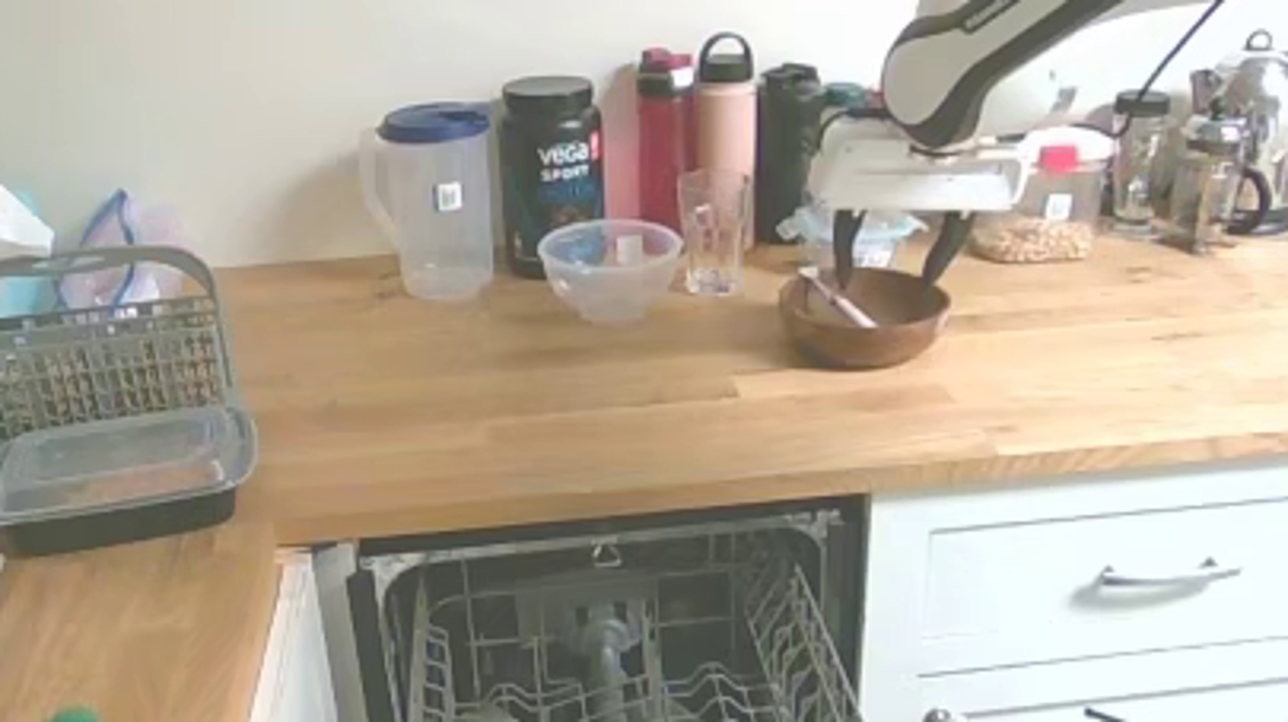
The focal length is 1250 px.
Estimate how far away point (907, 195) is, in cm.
115.0
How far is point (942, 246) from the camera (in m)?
1.200
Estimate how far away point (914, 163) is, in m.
1.133
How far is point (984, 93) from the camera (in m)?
0.926
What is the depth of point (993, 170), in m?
1.148
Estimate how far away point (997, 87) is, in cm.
92.4
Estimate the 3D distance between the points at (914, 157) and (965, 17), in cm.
23.3
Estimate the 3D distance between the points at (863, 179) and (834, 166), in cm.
3.3
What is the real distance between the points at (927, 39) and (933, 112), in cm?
5.5
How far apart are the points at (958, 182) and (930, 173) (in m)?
0.032
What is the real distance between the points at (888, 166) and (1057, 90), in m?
0.191
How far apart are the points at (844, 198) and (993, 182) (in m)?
0.141
